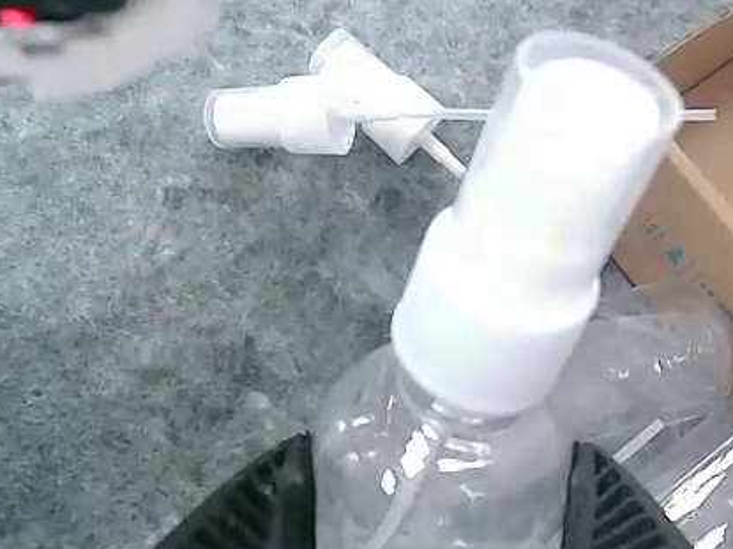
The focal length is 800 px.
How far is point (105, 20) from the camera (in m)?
0.088
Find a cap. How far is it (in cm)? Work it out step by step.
Position in the image: (287, 113)
Edges: (204, 115), (340, 115)
Apparent size = 340 − 204 = 136 px
Actual size ≈ 4.2 cm
Depth = focal length × actual size / apparent size = 800 × 4.2 / 136 = 24.7 cm
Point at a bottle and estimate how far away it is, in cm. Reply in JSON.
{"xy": [440, 445], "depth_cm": 12.0}
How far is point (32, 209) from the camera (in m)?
0.237
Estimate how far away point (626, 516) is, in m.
0.114
